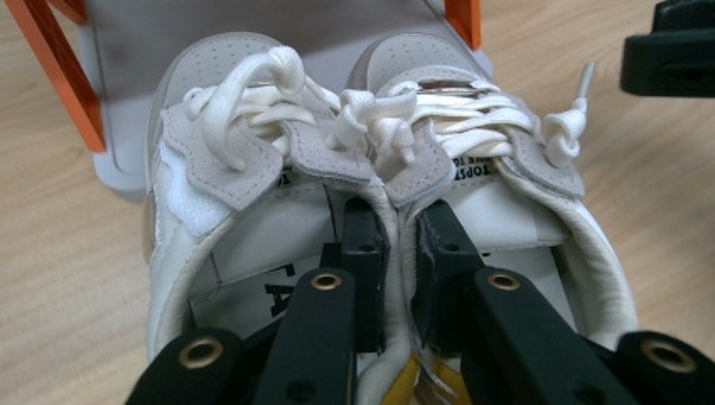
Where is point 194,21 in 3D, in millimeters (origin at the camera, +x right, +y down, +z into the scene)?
(-113, -126, 252)

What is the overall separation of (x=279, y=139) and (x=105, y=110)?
0.173 meters

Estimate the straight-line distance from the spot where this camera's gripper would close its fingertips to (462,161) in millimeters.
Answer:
30

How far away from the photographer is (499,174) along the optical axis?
0.341 ft

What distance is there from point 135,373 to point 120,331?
0.067 feet

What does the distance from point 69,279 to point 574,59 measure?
1.114 ft

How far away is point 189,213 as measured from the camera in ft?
0.278

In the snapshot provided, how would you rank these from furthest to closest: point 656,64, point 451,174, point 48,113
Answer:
point 48,113 > point 656,64 > point 451,174

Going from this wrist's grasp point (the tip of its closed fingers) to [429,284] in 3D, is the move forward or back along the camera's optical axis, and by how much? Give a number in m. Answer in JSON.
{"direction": "back", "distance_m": 0.032}

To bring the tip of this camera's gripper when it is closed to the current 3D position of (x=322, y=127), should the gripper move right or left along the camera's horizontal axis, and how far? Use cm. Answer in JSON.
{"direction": "left", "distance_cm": 1.9}

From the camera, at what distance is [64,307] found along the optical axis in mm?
166

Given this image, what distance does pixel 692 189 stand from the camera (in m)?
0.216

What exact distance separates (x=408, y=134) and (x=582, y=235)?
0.179ft

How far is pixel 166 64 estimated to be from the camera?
0.756 ft

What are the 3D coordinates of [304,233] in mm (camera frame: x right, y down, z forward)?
(-14, 8, 97)

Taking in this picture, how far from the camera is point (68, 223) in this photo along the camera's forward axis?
0.185 m

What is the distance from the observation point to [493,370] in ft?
0.211

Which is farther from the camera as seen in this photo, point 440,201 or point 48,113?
point 48,113

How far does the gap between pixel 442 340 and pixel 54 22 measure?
241 mm

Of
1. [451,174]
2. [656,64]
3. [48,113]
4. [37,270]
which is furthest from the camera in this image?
[48,113]

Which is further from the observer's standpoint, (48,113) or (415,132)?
(48,113)

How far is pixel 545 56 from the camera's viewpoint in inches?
10.44

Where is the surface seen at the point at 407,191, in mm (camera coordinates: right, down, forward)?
(12, -3, 92)

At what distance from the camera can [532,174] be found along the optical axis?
3.83 inches

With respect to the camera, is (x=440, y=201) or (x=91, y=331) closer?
(x=440, y=201)

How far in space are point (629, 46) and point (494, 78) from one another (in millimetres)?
105

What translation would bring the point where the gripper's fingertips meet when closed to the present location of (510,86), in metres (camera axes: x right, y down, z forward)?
(0.094, -0.086, 0.135)
